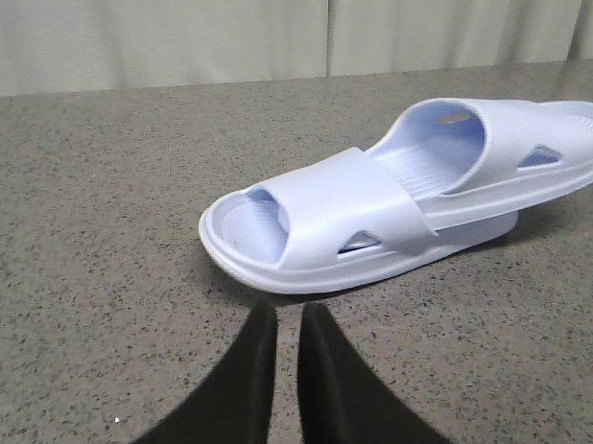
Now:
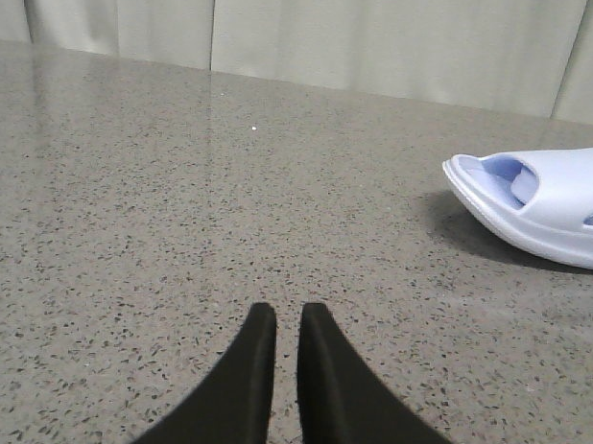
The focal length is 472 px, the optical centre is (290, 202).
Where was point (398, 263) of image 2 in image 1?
[171, 354]
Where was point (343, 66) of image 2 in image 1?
[100, 64]
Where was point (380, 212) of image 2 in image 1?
[151, 280]
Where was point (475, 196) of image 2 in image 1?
[232, 259]
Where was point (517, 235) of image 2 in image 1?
[281, 286]
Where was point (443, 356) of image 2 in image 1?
out of view
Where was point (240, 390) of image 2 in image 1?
on the gripper
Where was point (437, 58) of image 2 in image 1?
[202, 38]
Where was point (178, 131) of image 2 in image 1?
out of view
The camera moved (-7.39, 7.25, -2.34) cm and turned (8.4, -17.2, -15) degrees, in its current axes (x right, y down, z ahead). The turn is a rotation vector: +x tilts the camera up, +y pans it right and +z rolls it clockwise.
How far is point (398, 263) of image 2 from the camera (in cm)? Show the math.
Match in image 1: (171, 354)
Lens distortion: small
Corrected for the turn = (171, 354) rotated by (-8.4, 17.2, 15) degrees = (267, 407)
Shift in y = 407 - 263 = 144 px
Pixels from centre = 407 - 202 = 205 px
Depth = (focal length * move down - pixels from centre * move ahead) / shift = (472 * 7.25 - 205 * (-2.34)) / 144 = (3422 - (-479.7)) / 144 = 3901.7 / 144 = 27.1 cm
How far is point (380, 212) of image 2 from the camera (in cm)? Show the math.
Match in image 1: (151, 280)
Lens distortion: small
Corrected for the turn = (151, 280) rotated by (-8.4, 17.2, 15) degrees = (269, 327)
Shift in y = 327 - 212 = 115 px
Pixels from centre = 327 - 202 = 125 px
Depth = (focal length * move down - pixels from centre * move ahead) / shift = (472 * 7.25 - 125 * (-2.34)) / 115 = (3422 - (-292.5)) / 115 = 3714.5 / 115 = 32.3 cm
